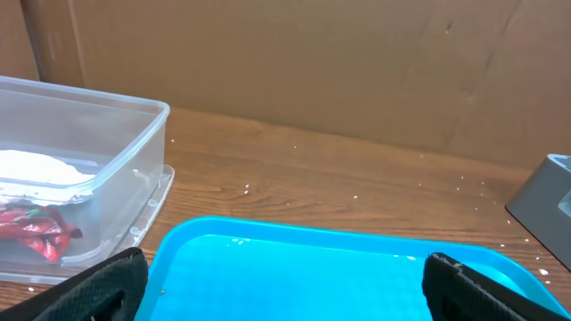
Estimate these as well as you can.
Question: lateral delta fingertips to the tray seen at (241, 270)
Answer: 2 in left

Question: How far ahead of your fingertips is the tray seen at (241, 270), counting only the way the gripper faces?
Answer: approx. 5 in

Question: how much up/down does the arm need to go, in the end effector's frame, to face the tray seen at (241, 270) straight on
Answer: 6 in down

